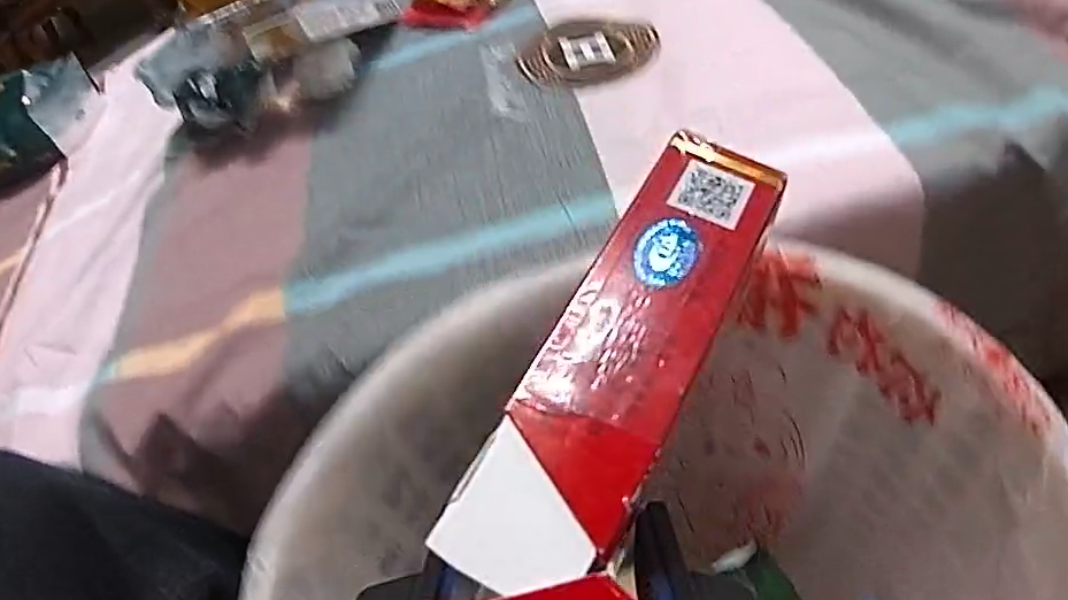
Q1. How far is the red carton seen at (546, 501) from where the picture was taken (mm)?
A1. 91 millimetres

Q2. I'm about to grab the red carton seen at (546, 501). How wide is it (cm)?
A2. 2.2 centimetres

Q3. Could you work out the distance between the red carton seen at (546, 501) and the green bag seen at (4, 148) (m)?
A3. 0.681 metres

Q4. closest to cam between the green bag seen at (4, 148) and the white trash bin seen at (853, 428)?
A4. The white trash bin

